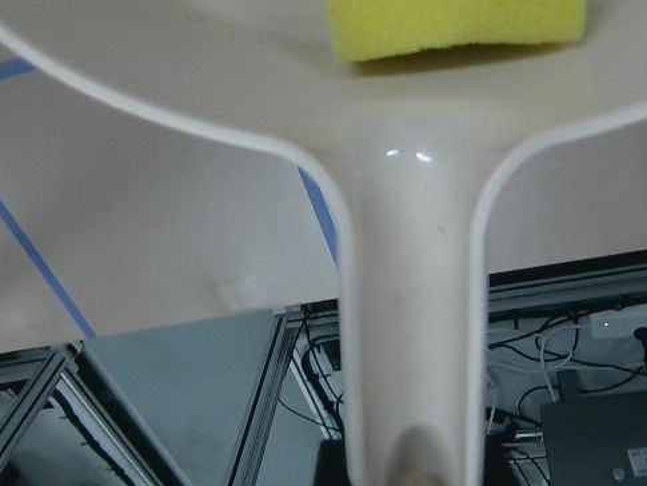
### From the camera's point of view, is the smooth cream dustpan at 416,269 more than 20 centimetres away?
nope

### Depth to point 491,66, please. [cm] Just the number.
16.5

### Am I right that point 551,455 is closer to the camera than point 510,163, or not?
nope

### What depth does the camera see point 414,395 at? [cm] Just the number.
13.8

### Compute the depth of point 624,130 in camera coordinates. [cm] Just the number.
37.7

